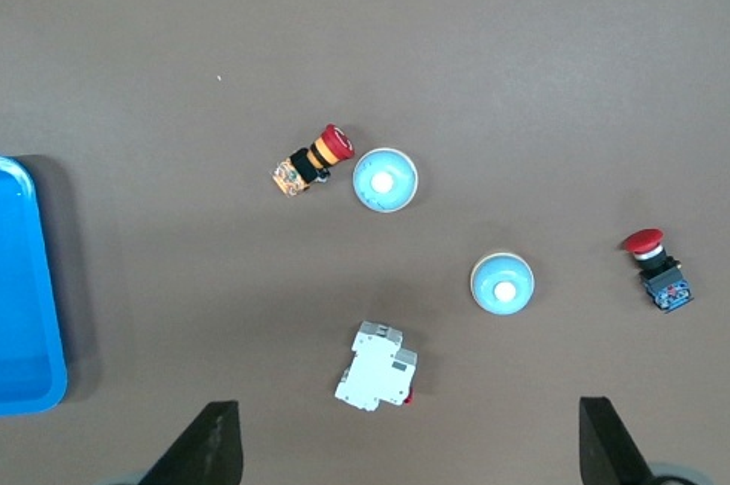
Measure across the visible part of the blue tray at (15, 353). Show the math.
Actual size ≈ 25.5 cm
Edge pixels: (17, 162), (17, 412)
Apparent size = 412 - 162 = 250 px
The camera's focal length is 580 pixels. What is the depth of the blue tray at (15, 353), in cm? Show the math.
Distance = focal length × actual size / apparent size = 580 × 25.5 / 250 = 59.2 cm
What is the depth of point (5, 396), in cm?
58.9
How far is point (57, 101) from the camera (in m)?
0.575
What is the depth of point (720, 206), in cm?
57.6
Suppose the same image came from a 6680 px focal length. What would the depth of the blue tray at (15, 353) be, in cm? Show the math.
Distance = focal length × actual size / apparent size = 6680 × 25.5 / 250 = 681.4 cm
